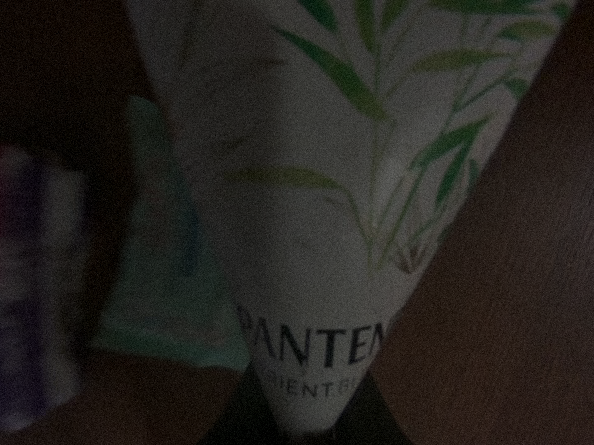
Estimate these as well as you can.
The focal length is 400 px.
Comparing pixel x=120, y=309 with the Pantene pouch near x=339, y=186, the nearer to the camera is the Pantene pouch near x=339, y=186.
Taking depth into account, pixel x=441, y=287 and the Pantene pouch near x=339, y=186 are 17 centimetres apart.
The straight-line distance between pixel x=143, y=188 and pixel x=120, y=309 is 6 centimetres.
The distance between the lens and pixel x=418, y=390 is 21 centimetres.
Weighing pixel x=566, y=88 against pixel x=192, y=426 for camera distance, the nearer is pixel x=566, y=88.
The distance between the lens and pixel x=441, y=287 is 20 centimetres.
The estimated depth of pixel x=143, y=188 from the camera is 19 centimetres.
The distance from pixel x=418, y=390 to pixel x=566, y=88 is 16 centimetres.
